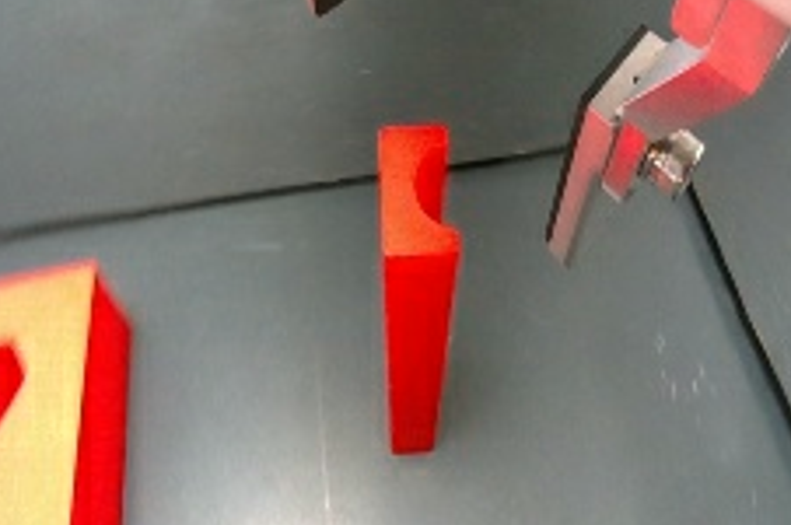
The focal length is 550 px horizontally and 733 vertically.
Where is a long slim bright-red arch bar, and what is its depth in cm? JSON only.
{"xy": [421, 253], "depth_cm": 16.3}
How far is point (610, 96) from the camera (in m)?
0.110
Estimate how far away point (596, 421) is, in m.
0.295
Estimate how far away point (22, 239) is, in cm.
33.3
